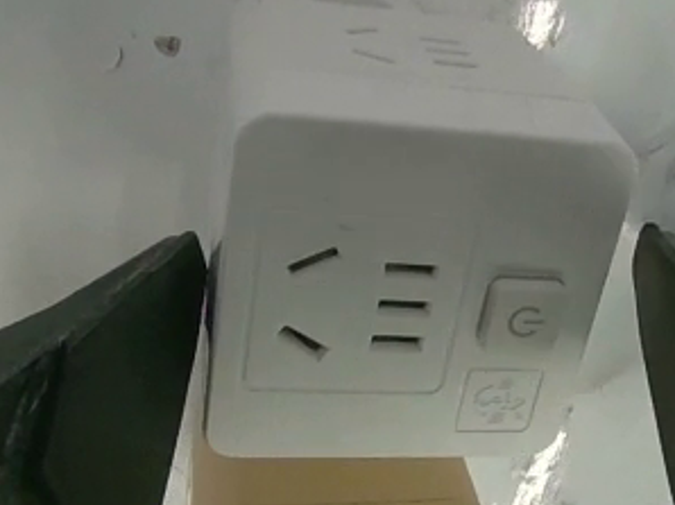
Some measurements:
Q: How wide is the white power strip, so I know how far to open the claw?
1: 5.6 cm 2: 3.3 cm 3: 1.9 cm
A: 1
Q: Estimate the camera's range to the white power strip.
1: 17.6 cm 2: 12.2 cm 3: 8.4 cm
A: 2
